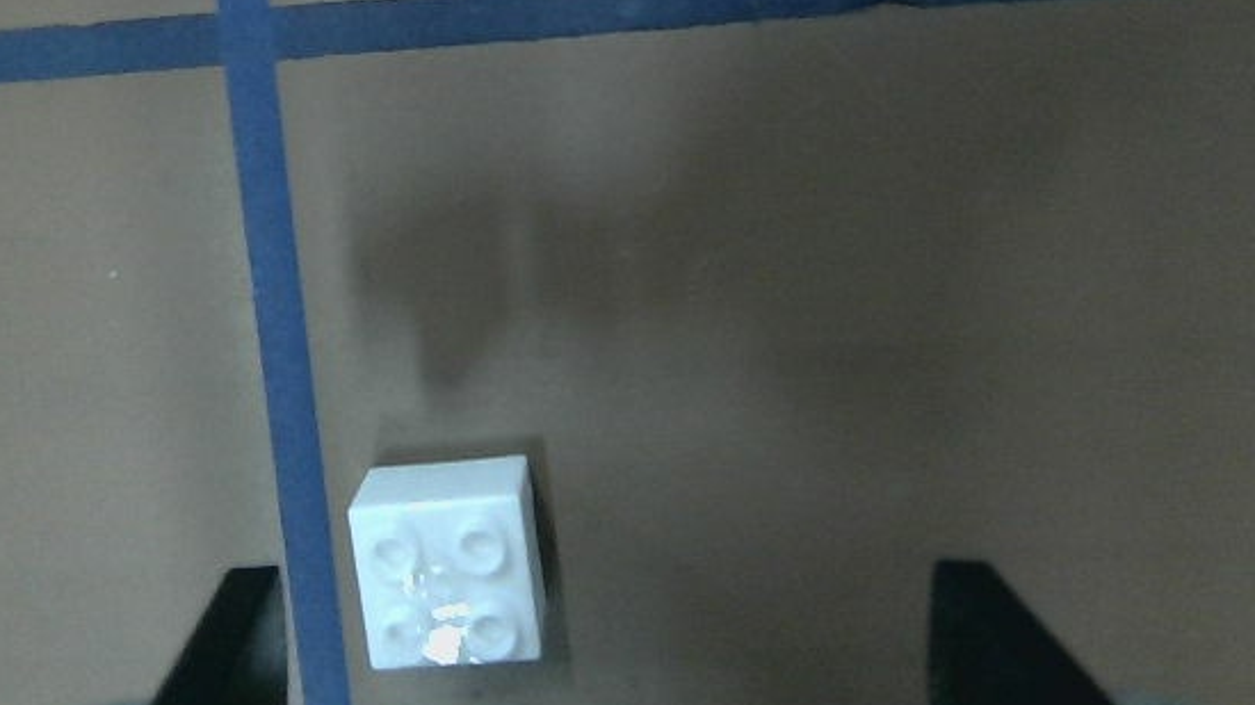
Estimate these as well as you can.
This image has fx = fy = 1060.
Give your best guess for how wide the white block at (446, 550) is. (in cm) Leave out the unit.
3.3
